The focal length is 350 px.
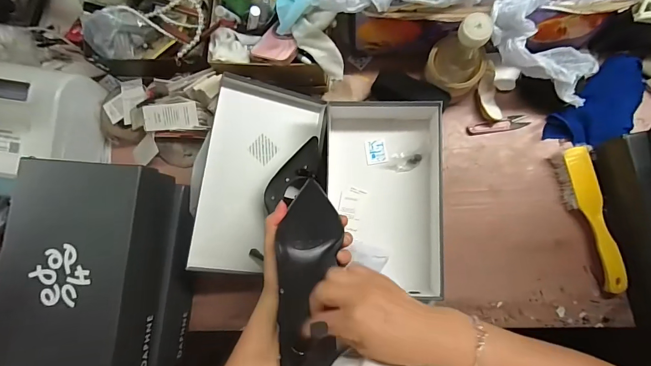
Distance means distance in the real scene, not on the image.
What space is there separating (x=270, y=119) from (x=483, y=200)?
38.4 cm

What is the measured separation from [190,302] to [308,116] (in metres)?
0.383

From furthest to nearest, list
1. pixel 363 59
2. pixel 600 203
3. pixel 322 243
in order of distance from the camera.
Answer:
pixel 363 59
pixel 600 203
pixel 322 243

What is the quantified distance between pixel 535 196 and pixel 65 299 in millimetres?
702

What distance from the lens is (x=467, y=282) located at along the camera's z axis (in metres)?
0.578

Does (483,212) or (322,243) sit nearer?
(322,243)

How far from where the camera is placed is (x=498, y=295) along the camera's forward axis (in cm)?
56.8

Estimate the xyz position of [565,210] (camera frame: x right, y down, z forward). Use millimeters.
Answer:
(388, 44, 572)

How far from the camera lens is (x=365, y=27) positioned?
22.13 inches

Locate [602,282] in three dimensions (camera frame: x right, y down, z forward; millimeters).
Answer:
(428, 155, 546)

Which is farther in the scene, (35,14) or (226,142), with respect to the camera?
(35,14)

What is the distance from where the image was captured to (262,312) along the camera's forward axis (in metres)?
0.387

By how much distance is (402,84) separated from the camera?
622mm

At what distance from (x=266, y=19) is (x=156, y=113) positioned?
23.7 centimetres

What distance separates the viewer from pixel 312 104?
2.012 feet

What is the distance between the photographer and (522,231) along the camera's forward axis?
579mm

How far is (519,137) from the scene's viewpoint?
1.970 feet

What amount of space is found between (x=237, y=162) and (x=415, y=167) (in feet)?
0.981

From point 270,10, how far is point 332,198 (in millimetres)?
318

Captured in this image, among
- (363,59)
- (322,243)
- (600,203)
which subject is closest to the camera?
(322,243)

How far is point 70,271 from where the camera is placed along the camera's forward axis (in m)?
0.456

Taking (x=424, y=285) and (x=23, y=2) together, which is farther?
(x=23, y=2)

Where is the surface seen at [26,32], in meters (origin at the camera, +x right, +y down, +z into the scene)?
(-0.555, -0.279, 0.656)
